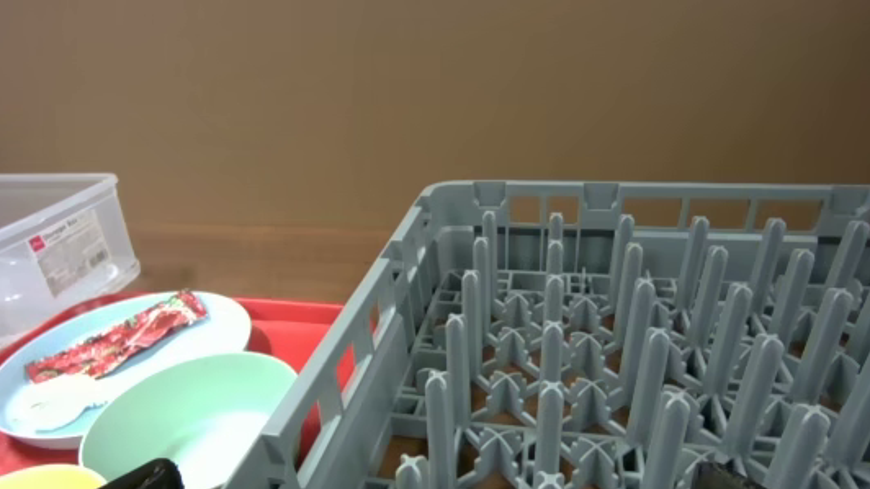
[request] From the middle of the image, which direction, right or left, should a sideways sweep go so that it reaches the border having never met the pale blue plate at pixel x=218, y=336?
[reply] right
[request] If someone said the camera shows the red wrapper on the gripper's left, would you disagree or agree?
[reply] agree
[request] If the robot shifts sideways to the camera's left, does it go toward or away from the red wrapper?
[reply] toward
